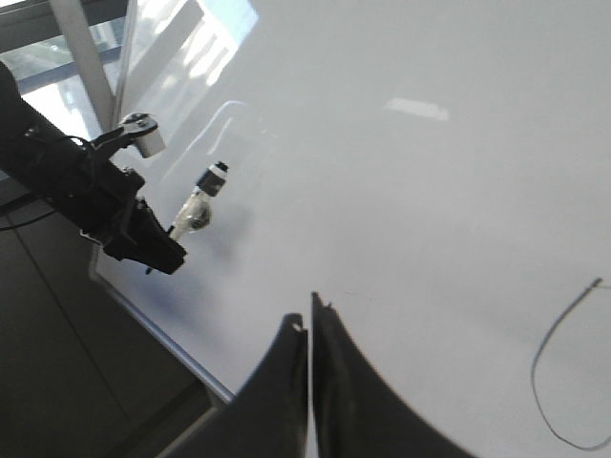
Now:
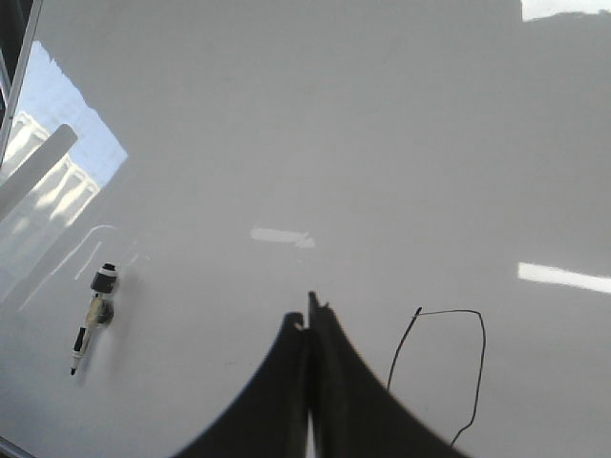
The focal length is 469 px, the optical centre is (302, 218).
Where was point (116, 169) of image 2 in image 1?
[249, 35]
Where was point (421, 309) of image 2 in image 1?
[601, 281]
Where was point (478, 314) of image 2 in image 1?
out of view
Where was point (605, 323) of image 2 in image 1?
out of view
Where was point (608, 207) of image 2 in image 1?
out of view
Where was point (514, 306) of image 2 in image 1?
out of view
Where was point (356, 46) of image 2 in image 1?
out of view
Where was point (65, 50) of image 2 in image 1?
out of view
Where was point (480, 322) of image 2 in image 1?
out of view
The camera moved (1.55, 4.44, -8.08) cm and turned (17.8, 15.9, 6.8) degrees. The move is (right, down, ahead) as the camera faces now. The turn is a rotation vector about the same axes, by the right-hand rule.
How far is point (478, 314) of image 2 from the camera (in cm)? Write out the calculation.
In image 1: out of view, so can't triangulate
Depth ≈ 40.0 cm
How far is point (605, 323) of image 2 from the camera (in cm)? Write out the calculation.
In image 1: out of view, so can't triangulate
Depth ≈ 35.8 cm
